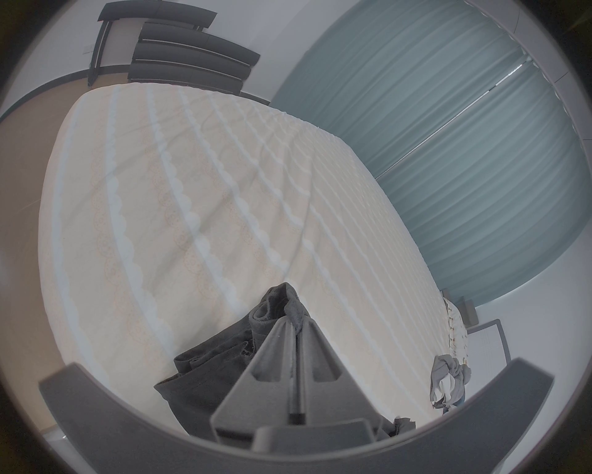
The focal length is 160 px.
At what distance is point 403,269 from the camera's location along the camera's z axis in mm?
537

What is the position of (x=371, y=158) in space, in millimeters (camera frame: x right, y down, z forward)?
(710, -737, 1324)

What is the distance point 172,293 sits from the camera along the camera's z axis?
12.2 cm

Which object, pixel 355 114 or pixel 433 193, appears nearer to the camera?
pixel 433 193

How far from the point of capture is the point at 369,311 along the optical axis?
28.4 centimetres

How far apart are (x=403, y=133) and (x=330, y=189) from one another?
1.304m

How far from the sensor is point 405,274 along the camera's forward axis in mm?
533

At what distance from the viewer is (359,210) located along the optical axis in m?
0.504

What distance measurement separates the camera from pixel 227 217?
195 mm

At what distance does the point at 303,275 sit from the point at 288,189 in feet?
0.542

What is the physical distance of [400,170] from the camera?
1.204 m

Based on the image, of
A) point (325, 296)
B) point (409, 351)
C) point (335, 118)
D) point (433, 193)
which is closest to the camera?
point (325, 296)

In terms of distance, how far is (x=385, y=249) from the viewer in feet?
1.629

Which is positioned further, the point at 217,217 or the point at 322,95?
the point at 322,95

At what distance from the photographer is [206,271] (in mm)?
153

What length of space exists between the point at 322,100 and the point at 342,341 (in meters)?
1.998

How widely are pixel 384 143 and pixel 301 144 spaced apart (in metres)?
1.204

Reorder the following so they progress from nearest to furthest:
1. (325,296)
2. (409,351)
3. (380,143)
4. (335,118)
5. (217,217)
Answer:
(217,217) < (325,296) < (409,351) < (380,143) < (335,118)

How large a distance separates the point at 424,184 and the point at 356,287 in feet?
4.600

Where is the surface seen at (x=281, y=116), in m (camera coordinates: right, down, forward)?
(-0.052, -0.437, 0.499)

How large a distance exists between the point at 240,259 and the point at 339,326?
0.177 metres

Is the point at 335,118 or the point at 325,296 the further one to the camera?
the point at 335,118

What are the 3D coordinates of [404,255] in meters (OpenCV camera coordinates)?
(0.489, 0.084, 0.632)
